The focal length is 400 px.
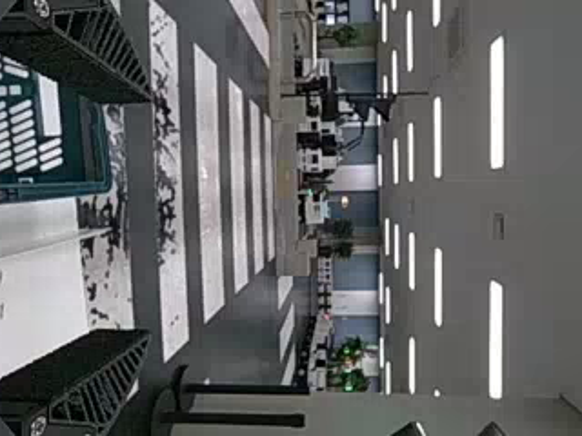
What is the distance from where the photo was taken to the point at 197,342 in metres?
3.052

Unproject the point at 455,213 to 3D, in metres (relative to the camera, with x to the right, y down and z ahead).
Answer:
(2.250, -0.062, 5.319)

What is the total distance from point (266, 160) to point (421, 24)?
4.067m

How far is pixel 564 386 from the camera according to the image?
9.002ft

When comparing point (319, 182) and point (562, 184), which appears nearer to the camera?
point (562, 184)

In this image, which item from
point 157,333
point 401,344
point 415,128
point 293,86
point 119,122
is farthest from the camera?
point 401,344

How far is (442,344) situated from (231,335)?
3.668 metres

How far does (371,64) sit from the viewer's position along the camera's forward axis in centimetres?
1343.8

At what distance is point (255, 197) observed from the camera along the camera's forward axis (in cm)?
512.6

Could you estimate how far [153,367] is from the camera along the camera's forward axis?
7.712ft

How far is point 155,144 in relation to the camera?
7.958ft

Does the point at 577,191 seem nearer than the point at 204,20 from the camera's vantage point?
Yes

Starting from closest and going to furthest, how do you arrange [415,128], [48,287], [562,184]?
[48,287] → [562,184] → [415,128]

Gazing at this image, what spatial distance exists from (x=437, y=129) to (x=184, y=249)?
15.577 feet

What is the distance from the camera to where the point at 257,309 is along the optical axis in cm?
509.3

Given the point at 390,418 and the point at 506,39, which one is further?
the point at 506,39

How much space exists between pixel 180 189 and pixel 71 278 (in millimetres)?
2295

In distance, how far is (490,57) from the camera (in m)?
3.978

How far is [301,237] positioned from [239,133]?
17.036ft

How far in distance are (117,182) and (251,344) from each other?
327.2cm

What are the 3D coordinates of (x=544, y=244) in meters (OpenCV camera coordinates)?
(1.973, 0.205, 2.996)

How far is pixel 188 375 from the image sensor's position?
9.290 ft

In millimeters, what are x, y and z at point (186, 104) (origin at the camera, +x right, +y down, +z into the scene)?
(-764, -836, 2903)
